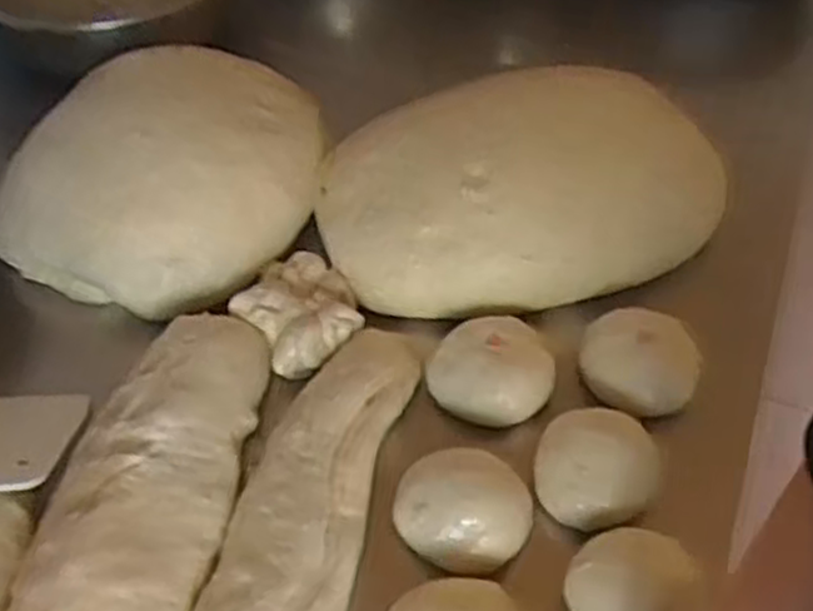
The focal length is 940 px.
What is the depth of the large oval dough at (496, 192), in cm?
72.8
